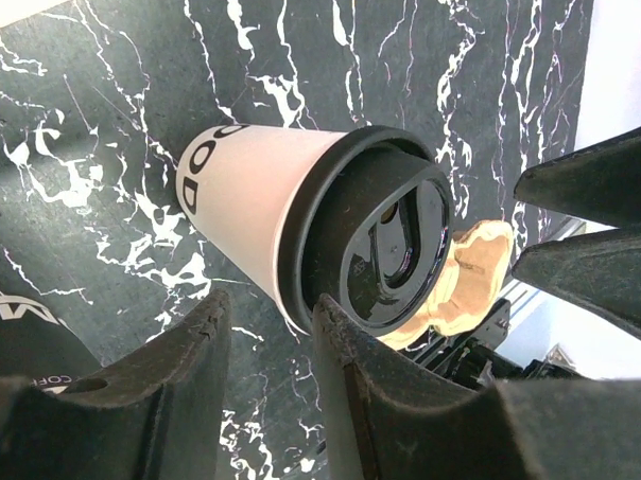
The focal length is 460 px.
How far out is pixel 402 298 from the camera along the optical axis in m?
0.177

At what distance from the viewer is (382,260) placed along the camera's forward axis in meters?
0.162

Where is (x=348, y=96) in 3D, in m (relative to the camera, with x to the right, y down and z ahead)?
(0.018, -0.095, 0.308)

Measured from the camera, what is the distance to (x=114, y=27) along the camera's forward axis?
0.197 meters

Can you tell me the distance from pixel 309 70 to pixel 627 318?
207 mm

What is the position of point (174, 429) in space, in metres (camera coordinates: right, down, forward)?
(-0.021, 0.028, 0.065)

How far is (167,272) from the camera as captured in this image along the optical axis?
258 mm

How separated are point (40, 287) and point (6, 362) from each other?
0.232ft

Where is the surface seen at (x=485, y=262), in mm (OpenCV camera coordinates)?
(152, 21, 443)

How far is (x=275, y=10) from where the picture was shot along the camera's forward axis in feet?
0.819

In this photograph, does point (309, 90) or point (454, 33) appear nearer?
point (309, 90)

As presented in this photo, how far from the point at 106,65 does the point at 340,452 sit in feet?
0.642

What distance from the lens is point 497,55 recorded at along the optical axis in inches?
16.08

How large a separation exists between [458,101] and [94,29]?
0.963 ft

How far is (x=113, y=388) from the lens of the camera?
67 mm

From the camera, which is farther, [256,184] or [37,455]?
[256,184]

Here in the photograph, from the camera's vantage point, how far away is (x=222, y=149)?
212 millimetres

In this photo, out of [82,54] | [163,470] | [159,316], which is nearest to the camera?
[163,470]

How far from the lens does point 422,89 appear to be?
35.7 cm

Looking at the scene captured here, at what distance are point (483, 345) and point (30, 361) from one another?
0.515 meters

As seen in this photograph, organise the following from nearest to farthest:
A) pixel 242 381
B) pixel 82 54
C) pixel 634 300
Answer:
pixel 634 300, pixel 82 54, pixel 242 381

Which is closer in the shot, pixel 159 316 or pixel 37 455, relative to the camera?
pixel 37 455

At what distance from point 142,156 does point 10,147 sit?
60 millimetres
